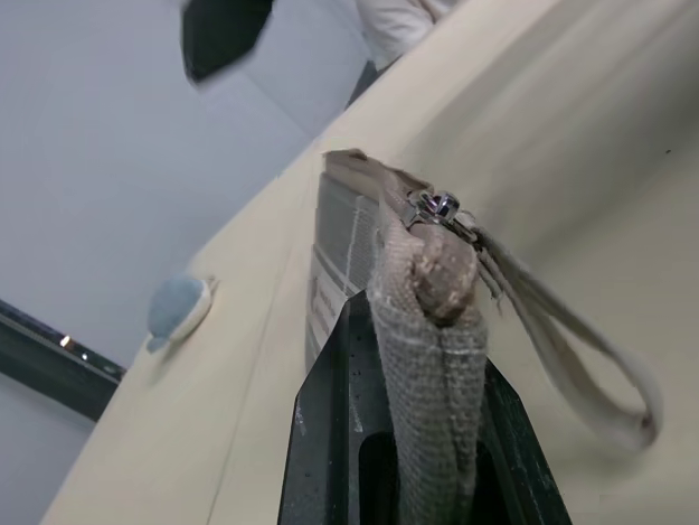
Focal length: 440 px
Tell me by how much point x=206, y=325 is farther from the camera than point x=220, y=10.
A) 35.3 cm B) 65.4 cm C) 19.1 cm D) 10.3 cm
A)
Tell me by how much point x=188, y=43 is farther from the camera than point x=330, y=345.
A) 8.3 cm B) 4.4 cm C) 15.8 cm D) 2.3 cm
A)
Tell me by how much point x=52, y=338 is farther from the camera than point x=522, y=105.
A) 30.9 cm B) 54.1 cm
B)
